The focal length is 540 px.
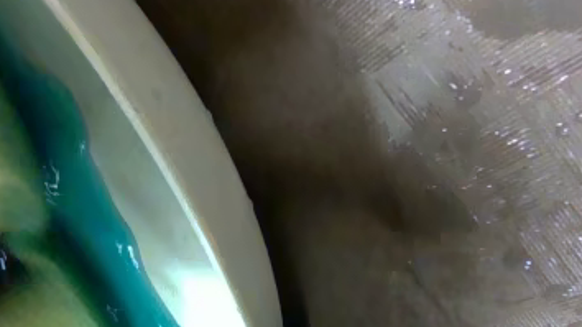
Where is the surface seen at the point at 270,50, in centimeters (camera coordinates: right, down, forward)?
(-0.3, -1.5, 7.2)

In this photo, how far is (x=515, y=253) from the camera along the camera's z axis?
0.07m

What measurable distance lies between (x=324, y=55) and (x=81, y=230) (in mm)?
63

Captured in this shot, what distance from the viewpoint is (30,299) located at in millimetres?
105

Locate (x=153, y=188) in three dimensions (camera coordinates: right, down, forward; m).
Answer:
(-0.023, 0.004, 0.090)

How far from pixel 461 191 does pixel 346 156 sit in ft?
0.05

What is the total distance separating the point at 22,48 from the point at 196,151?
0.04 meters

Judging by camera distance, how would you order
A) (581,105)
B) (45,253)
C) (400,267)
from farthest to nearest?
1. (45,253)
2. (400,267)
3. (581,105)

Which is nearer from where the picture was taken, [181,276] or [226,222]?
[226,222]

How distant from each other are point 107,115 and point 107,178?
13 mm

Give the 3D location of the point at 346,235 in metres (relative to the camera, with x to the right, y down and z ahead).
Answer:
(0.008, 0.011, 0.081)

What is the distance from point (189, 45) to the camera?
77 mm

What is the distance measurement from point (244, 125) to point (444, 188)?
30 millimetres

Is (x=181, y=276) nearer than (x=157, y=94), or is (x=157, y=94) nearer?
(x=157, y=94)

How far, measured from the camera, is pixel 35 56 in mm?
86

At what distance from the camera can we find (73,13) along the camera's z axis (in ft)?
0.20

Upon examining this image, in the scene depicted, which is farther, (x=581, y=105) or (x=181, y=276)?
(x=181, y=276)

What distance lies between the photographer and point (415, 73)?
0.213ft

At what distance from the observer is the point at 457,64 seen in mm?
62

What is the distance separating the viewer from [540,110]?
6.1 centimetres

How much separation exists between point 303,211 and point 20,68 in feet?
0.17

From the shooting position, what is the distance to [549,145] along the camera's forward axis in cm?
6.2

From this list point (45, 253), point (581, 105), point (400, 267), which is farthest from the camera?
point (45, 253)
